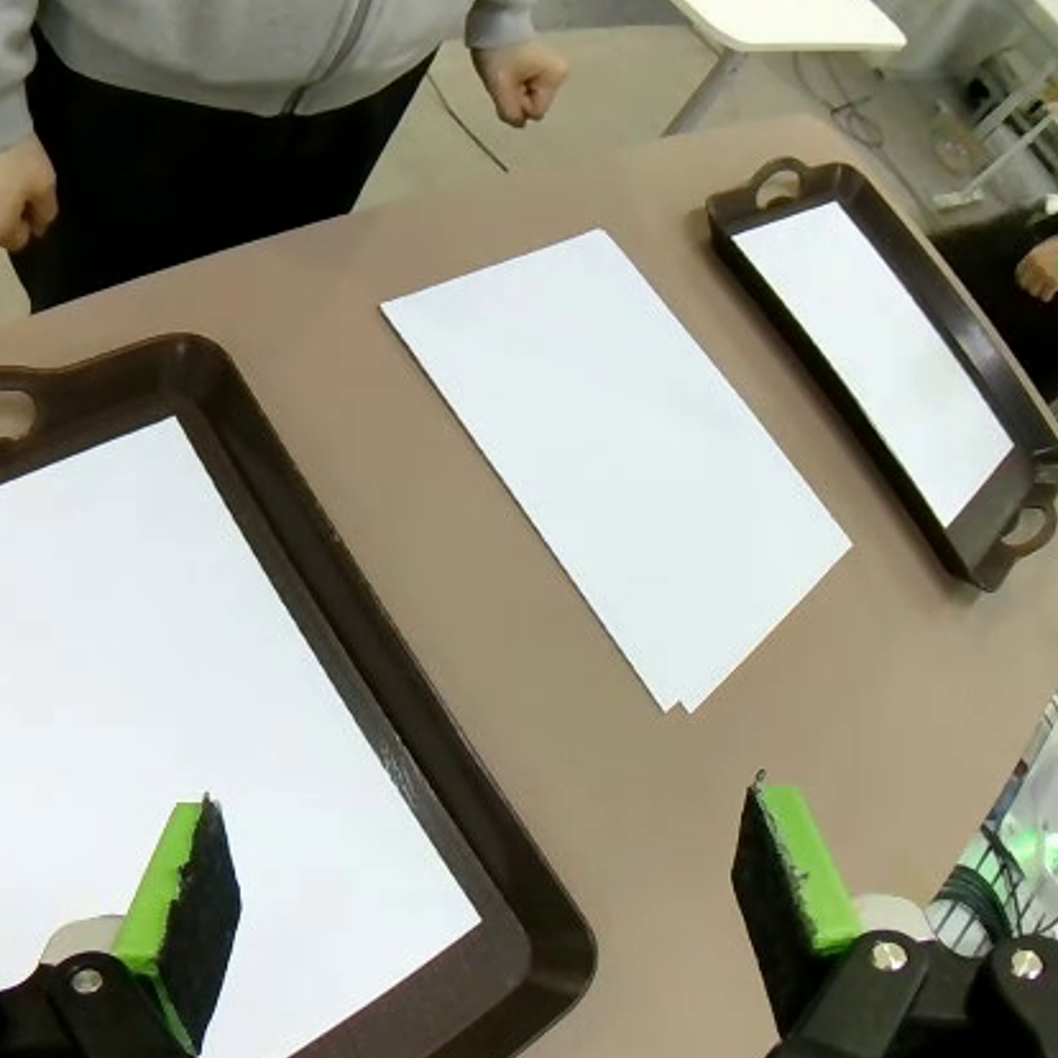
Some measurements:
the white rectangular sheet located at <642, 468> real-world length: 11.8 inches
